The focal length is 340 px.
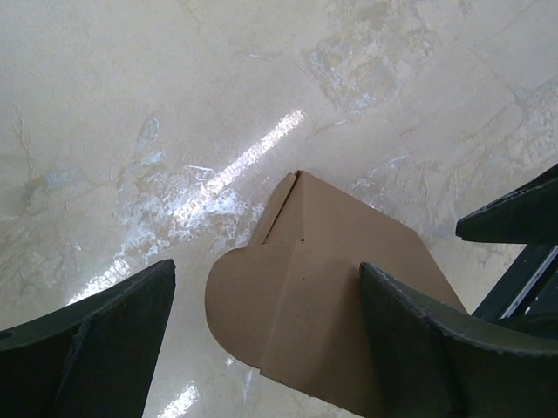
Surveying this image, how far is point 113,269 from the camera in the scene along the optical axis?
26.7 cm

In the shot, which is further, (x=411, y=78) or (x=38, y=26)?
(x=411, y=78)

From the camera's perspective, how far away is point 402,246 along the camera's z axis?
218 millimetres

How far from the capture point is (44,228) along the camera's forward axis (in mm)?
259

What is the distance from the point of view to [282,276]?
0.131 metres

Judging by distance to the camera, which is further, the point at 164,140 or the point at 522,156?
the point at 522,156

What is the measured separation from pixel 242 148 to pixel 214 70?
74 mm

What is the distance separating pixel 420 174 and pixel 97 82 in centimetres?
30.1

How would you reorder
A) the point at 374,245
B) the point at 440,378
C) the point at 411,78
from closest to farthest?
the point at 440,378
the point at 374,245
the point at 411,78

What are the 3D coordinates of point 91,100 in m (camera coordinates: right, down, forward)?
(-0.157, -0.091, 0.274)

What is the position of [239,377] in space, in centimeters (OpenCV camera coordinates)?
(-3.8, 13.8, 28.1)

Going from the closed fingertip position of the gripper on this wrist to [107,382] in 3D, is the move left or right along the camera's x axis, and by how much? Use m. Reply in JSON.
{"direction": "left", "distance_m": 0.039}

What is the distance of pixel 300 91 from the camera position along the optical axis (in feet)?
1.026

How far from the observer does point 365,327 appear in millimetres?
134

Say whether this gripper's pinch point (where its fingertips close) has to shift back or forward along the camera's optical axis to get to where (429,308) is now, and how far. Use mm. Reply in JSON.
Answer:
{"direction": "back", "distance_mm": 57}

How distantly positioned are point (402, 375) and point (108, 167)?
0.263m

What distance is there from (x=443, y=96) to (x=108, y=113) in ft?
1.039

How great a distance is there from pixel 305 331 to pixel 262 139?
212mm

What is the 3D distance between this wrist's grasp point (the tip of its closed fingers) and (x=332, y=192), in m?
0.107

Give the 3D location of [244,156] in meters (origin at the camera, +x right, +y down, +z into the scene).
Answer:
(-0.035, -0.048, 0.297)

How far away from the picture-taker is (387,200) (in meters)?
0.323

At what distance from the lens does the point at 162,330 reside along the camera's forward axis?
13.1cm

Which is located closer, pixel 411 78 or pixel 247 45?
pixel 247 45

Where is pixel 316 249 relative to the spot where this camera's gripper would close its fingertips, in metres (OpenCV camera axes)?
(0.022, -0.008, 0.001)

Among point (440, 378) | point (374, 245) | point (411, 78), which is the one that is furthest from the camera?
point (411, 78)

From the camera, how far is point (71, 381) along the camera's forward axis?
0.074 metres

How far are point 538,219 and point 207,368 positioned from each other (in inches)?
9.86
